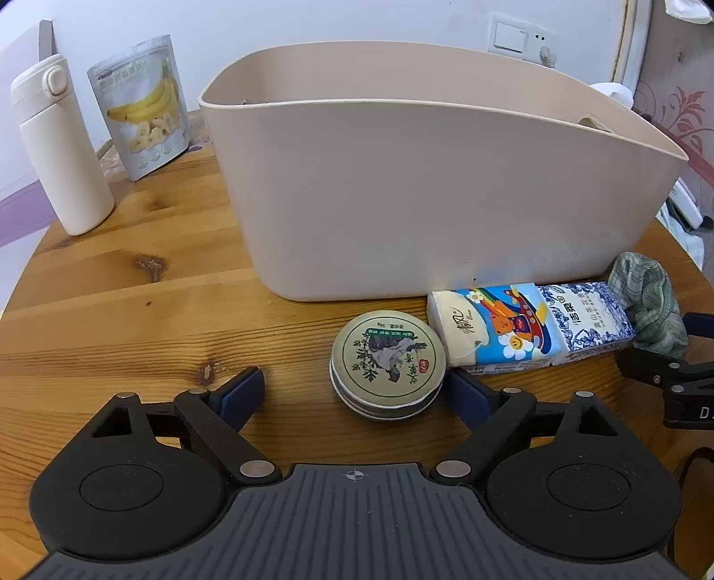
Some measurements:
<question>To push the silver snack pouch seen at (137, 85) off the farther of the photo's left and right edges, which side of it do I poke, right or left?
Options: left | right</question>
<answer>left</answer>
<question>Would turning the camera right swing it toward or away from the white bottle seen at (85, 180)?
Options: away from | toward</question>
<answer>away from</answer>
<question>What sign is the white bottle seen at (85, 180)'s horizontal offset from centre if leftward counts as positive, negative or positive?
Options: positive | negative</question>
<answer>positive</answer>
